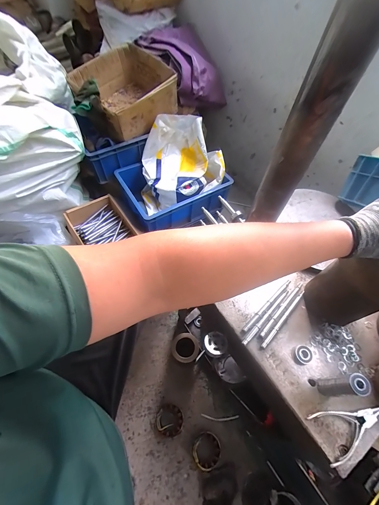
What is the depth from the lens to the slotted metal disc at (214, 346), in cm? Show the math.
Edge pixels: (215, 331), (215, 358)
True size across the view ≈ 5.9 cm
Apparent size = 358 - 331 = 27 px
Focal length ≈ 230 px
Depth = focal length · true size / apparent size = 230 · 5.9 / 27 = 50.3 cm
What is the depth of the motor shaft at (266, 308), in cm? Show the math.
Edge pixels: (290, 281), (243, 332)
True size across the view ≈ 15.0 cm
Apparent size = √((290 - 243)² + (332 - 281)²) = 69 px
Depth = focal length · true size / apparent size = 230 · 15.0 / 69 = 50.0 cm
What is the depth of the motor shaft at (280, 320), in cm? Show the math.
Edge pixels: (302, 290), (262, 349)
True size across the view ≈ 14.9 cm
Apparent size = √((302 - 262)² + (349 - 290)²) = 71 px
Depth = focal length · true size / apparent size = 230 · 14.9 / 71 = 48.3 cm
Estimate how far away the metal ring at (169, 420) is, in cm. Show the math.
Edge pixels: (168, 403), (168, 437)
True size across the view ≈ 10.7 cm
Apparent size = 437 - 403 = 34 px
Depth = focal length · true size / apparent size = 230 · 10.7 / 34 = 72.4 cm
